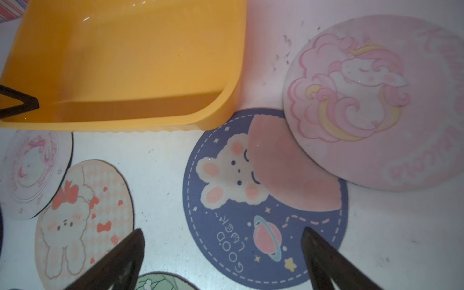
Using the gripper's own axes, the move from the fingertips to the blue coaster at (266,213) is 4cm right, 5cm down and 6cm forward.
